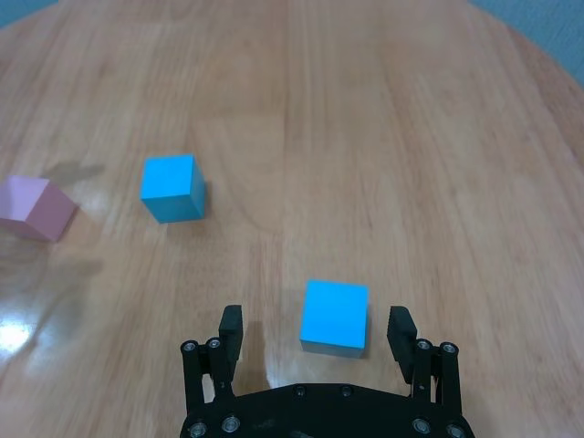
Query: depth from camera for the surface at x=19, y=416
(in centimetres) Just the number.
Result: 18.6
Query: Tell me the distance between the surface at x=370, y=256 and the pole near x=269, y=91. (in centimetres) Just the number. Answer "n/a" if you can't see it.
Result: n/a
Query: Where in the image can you see a blue block? Answer "n/a" if you can't see it.
Result: x=335, y=316
